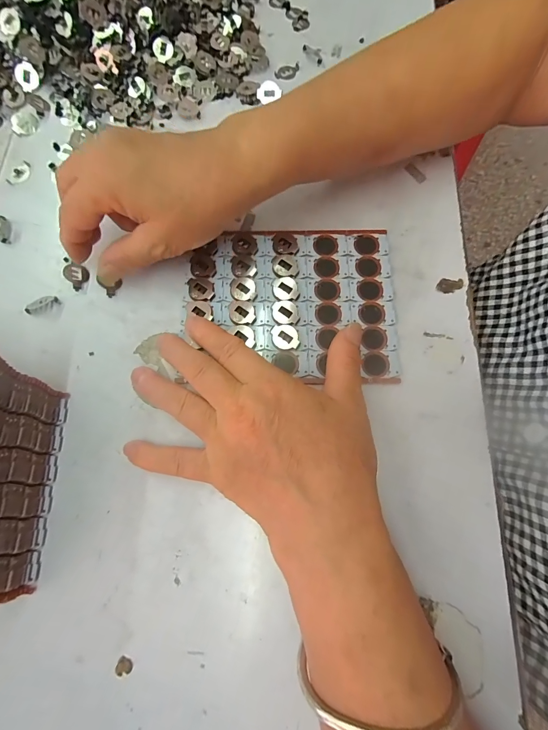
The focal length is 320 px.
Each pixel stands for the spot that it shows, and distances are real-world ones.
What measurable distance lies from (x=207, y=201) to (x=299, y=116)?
0.071m

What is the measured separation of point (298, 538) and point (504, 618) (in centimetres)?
13.4

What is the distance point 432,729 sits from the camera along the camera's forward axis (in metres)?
0.124

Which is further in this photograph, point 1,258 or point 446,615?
point 1,258

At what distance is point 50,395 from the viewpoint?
0.202 metres

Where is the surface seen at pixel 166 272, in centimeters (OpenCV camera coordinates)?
(-7.9, -6.9, 23.5)

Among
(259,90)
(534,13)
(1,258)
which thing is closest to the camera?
(534,13)

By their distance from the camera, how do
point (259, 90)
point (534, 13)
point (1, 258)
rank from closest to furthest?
point (534, 13), point (1, 258), point (259, 90)

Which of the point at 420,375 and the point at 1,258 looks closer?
the point at 420,375

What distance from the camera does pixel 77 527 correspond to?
0.197m

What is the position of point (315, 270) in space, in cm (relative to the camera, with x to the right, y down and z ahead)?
(3.0, -7.0, 23.4)

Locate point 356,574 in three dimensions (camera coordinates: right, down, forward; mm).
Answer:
(35, 89, 139)

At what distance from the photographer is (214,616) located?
186 mm

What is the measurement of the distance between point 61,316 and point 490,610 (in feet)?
1.071

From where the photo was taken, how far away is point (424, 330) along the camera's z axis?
22.3cm

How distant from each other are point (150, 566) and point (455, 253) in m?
0.291

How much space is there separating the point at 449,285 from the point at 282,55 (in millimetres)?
256

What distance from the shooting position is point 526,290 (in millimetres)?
221

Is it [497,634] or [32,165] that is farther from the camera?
[32,165]

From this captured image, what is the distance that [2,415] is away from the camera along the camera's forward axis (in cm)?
16.9

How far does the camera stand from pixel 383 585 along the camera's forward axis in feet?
0.456

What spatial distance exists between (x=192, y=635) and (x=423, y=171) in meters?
0.357

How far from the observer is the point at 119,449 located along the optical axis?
0.207 m
